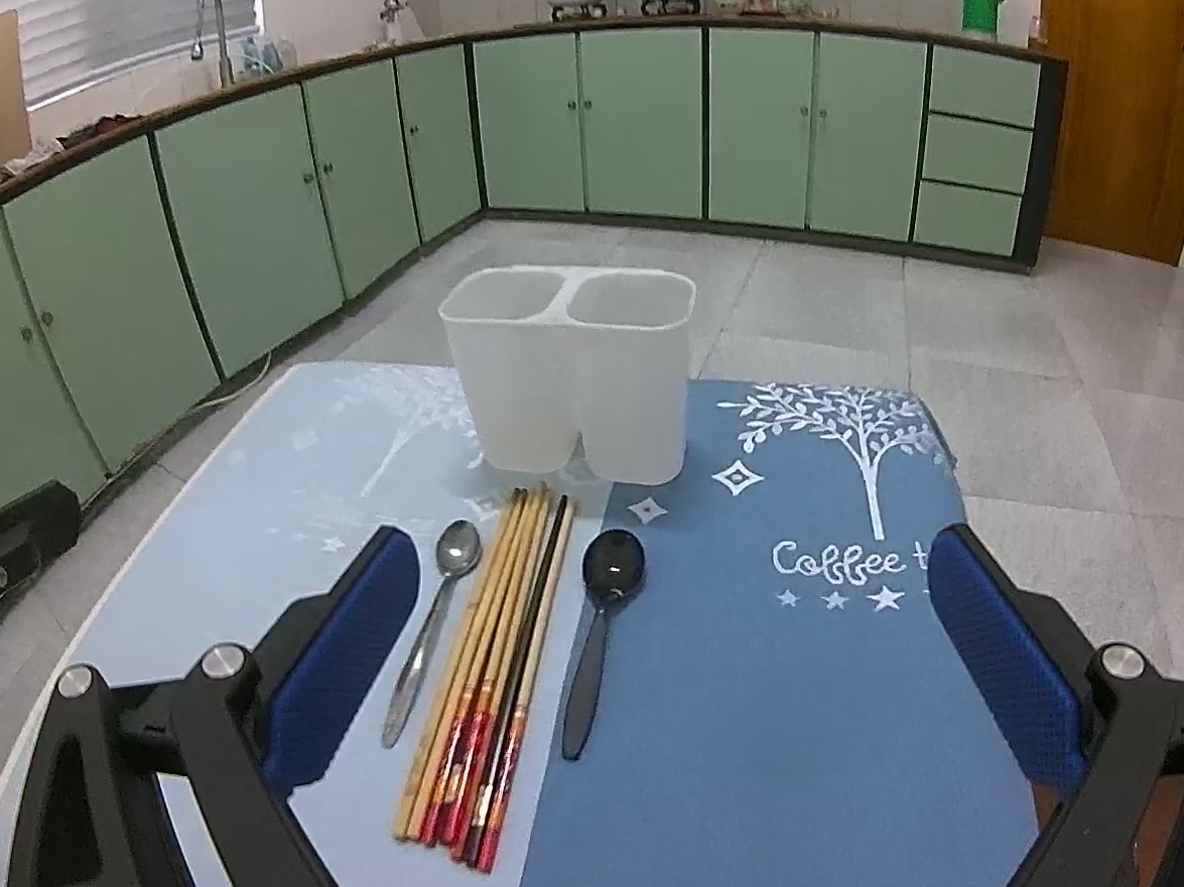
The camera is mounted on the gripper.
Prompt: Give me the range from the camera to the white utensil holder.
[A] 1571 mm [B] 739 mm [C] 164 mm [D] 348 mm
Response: [D] 348 mm

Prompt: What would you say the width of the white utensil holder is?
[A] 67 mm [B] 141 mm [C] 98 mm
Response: [B] 141 mm

